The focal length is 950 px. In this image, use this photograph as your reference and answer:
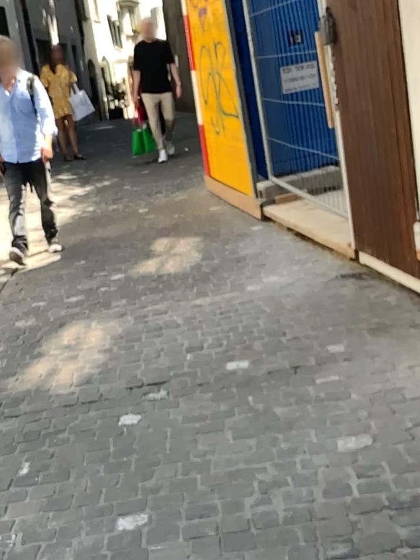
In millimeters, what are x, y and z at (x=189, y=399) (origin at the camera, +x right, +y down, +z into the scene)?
(-82, 477, 3777)

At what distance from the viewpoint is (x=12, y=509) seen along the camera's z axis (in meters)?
3.05

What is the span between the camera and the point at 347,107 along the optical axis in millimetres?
4701

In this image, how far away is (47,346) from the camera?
15.9 ft

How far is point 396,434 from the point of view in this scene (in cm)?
315

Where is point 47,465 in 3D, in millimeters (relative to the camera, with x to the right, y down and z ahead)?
(-585, 670, 3364)

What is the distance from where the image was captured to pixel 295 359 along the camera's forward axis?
4027mm

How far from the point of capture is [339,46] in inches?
182

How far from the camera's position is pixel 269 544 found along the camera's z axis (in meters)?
2.57

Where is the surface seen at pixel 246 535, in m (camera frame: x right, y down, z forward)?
(0.10, 0.72, 2.64)

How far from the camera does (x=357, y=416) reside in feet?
11.0

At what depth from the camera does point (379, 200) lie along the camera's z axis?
15.4 ft
